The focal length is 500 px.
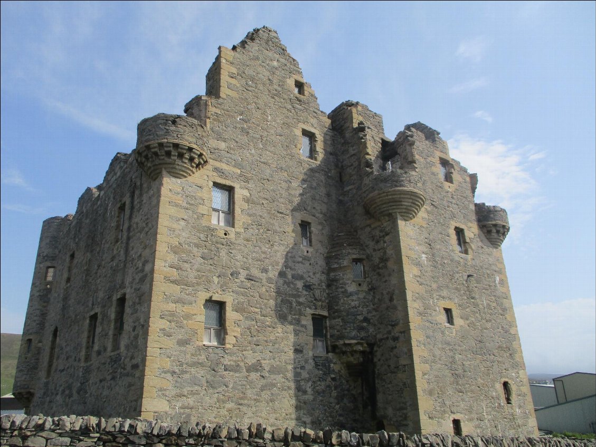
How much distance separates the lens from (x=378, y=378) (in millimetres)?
14561

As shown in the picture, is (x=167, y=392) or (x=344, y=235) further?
(x=344, y=235)

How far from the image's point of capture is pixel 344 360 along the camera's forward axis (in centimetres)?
1485

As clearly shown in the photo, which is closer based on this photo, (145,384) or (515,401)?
(145,384)

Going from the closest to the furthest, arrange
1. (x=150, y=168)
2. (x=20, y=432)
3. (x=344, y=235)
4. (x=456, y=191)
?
(x=20, y=432), (x=150, y=168), (x=344, y=235), (x=456, y=191)

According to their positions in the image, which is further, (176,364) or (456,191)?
(456,191)

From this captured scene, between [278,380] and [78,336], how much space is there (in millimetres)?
7732

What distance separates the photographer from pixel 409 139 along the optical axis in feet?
60.3

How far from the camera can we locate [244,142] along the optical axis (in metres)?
15.5

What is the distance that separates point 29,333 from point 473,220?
776 inches

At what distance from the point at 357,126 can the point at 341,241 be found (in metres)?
4.72

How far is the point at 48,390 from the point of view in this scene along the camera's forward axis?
18334 mm

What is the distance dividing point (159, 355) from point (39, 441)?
13.7ft

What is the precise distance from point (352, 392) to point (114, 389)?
670 cm

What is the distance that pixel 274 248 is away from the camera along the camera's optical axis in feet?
48.7

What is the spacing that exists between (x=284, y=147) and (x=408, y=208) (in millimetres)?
4553

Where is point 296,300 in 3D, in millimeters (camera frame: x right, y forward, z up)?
(-47, 14727, -2268)

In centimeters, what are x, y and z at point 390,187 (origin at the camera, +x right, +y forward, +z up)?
(295, 1579, 116)

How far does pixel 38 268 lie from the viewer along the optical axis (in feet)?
77.8

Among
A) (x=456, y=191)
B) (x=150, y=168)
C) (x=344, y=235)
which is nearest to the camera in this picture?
(x=150, y=168)

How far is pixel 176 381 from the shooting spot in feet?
37.8

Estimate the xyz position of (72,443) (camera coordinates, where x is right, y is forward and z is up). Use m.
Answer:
(-3.48, 7.67, -3.40)

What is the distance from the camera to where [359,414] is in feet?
48.0
